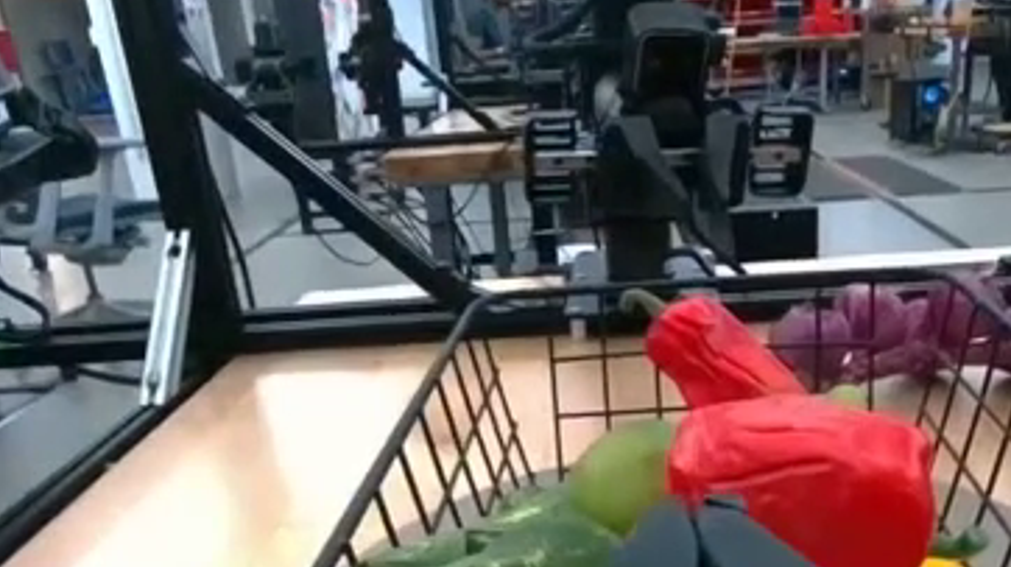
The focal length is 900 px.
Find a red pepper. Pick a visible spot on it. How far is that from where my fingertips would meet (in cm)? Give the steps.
Where the fingertips would meet: pixel (705, 548), depth ≈ 10.9 cm
Red pepper: pixel (705, 350), depth ≈ 33.4 cm
Ahead = object depth - fingertip depth = 33.4 - 10.9 = 22.5 cm
Right of the fingertips ≈ 2.2 cm
Down from the fingertips ≈ -3.5 cm
Straight-line distance = √(ahead² + right² + down²) = √(22.5² + 2.2² + (-3.5)²) = 22.9 cm
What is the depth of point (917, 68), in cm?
533.0
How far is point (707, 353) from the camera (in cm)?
33.3
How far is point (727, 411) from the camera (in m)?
0.28
